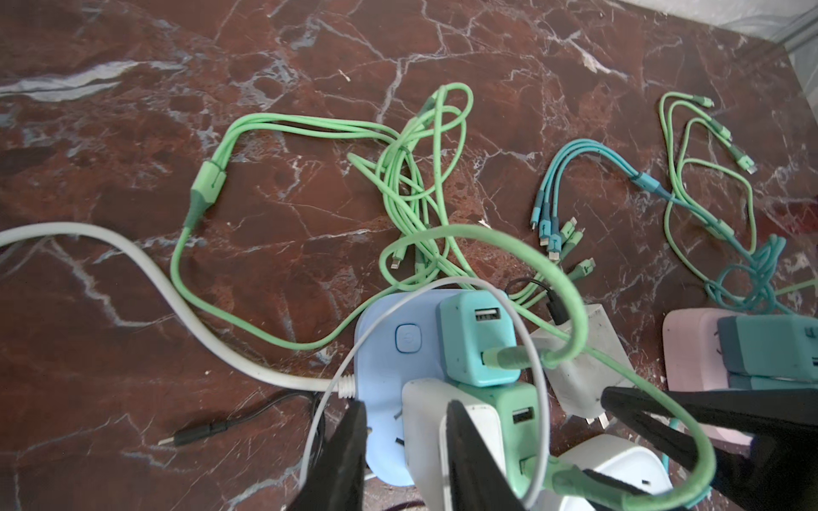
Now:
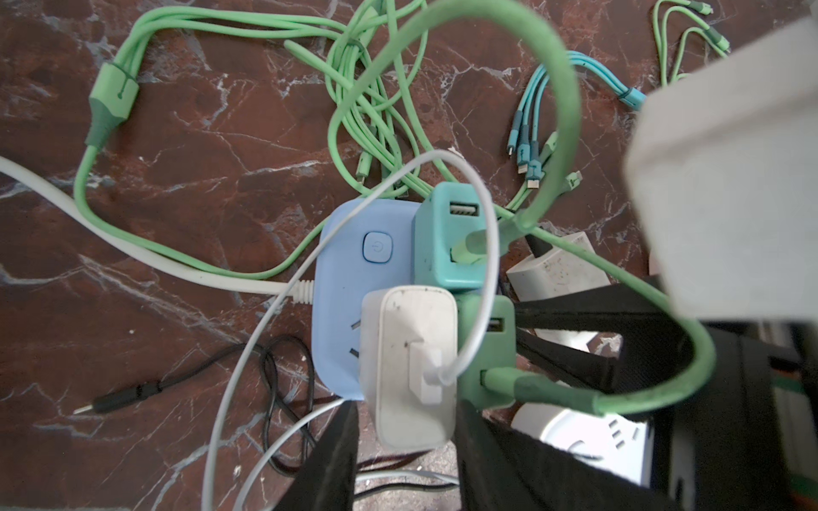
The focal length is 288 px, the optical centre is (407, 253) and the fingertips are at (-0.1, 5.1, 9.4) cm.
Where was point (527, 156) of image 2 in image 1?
[548, 231]
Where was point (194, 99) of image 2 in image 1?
[274, 175]
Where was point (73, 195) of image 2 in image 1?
[169, 268]
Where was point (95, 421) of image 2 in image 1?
[169, 452]
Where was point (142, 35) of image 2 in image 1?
[233, 136]
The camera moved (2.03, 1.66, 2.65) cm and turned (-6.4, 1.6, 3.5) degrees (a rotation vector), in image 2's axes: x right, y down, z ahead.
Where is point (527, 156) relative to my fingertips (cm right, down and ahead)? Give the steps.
Match in image 1: (548, 231)
Lens distortion: small, but non-square pixels can throw off triangulation
Depth ≈ 21.6 cm
Right of the camera ≈ 9.0 cm
Down from the camera ≈ -6.8 cm
Offset = (right, down, depth) − fingertips = (9.0, -6.8, 21.6) − (-0.1, 5.1, 9.4) = (9.1, -11.9, 12.2) cm
Between the fingers? no
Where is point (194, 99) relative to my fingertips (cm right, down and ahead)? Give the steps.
Match in image 1: (274, 175)
Lens distortion: small
Corrected for the turn = (274, 175) rotated by (6.4, -1.6, -3.5) degrees = (253, 147)
Disparity in x = 253 − 194 = 59 px
Pixels from centre = 253 − 407 = -154 px
Depth = (focal length × move right − pixels from centre × move ahead) ÷ disparity = (288 × 2.03 − (-154) × 2.65) ÷ 59 = (584.64 − (-408.1)) ÷ 59 = 992.74 ÷ 59 = 16.8 cm
Right of the camera ≈ -12.5 cm
Down from the camera ≈ -8.5 cm
Offset = (right, down, depth) − fingertips = (-12.5, -8.5, 16.8) − (-0.1, 5.1, 9.4) = (-12.4, -13.6, 7.4) cm
Between the fingers? no
